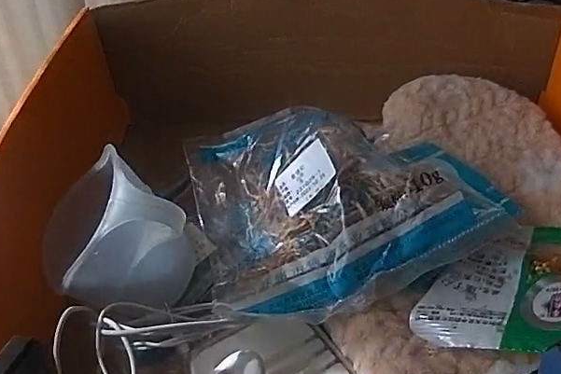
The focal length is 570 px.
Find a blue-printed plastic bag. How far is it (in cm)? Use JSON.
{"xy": [348, 203], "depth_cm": 25.9}
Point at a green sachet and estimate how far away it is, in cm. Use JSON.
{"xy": [544, 297], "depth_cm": 22.9}
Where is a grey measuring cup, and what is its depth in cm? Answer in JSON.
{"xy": [124, 241], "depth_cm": 23.2}
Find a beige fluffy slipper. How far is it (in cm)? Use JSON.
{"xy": [507, 147], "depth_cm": 31.3}
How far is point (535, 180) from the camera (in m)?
0.294
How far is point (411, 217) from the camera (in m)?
0.250
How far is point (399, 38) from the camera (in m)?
0.348
